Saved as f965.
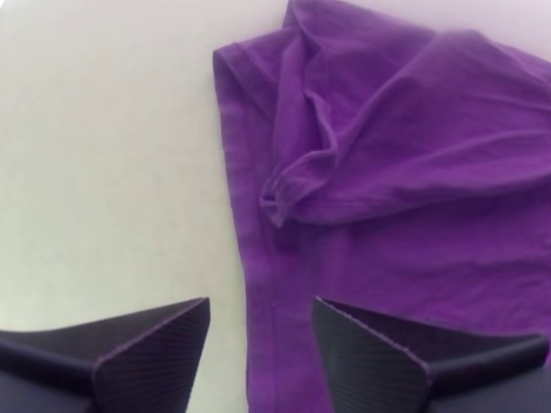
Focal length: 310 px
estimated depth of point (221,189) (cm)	19.1
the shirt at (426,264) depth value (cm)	18.0
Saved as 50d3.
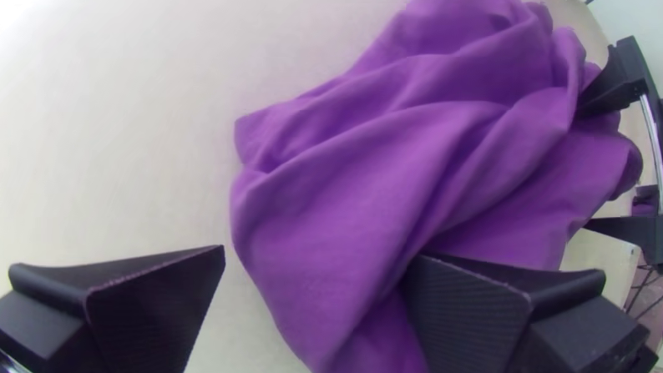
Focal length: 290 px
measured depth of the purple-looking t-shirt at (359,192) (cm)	8.9
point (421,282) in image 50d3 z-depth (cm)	8.5
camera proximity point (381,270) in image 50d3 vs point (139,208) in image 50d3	point (381,270) in image 50d3
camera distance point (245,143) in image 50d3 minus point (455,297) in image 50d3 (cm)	5.1
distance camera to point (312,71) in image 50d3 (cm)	15.3
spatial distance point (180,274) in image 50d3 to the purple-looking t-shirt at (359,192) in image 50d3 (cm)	5.9
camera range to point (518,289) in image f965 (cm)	18.3
